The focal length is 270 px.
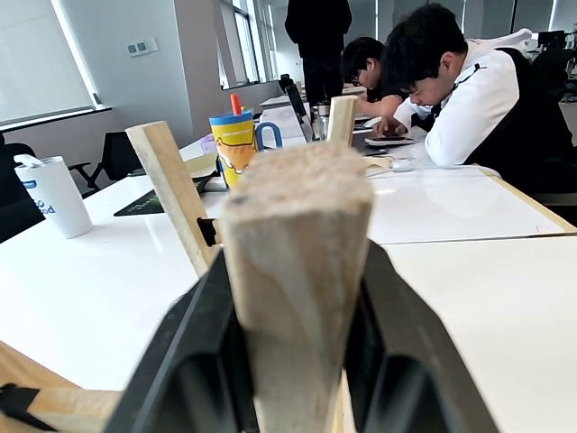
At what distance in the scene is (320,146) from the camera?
8.1 cm

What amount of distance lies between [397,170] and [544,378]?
0.569 metres

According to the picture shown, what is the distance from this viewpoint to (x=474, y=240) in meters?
0.416

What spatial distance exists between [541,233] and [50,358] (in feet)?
2.226

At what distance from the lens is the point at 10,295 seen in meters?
0.455

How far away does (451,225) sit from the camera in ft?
1.507

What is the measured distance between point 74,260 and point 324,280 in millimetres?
652

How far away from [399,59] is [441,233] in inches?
22.70

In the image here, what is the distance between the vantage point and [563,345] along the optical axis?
25.1cm

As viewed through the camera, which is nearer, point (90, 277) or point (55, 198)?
point (90, 277)

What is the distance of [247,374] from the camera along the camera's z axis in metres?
0.066

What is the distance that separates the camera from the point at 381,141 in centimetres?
94.8

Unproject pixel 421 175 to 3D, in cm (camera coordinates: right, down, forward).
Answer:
(31.3, -13.2, 67.3)

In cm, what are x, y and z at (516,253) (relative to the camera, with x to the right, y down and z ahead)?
(30.4, 3.3, 37.5)

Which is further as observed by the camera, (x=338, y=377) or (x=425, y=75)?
(x=425, y=75)

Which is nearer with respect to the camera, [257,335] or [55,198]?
[257,335]

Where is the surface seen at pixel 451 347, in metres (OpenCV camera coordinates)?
(0.032, 0.024, 0.055)

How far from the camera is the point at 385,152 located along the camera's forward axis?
0.871 m

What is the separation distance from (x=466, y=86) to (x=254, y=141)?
1.847 ft

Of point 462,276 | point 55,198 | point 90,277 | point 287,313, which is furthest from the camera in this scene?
point 55,198

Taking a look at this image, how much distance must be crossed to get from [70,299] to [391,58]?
92.9cm

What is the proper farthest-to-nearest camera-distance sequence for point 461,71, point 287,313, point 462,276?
point 461,71, point 462,276, point 287,313

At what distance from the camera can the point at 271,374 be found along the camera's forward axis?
67 mm
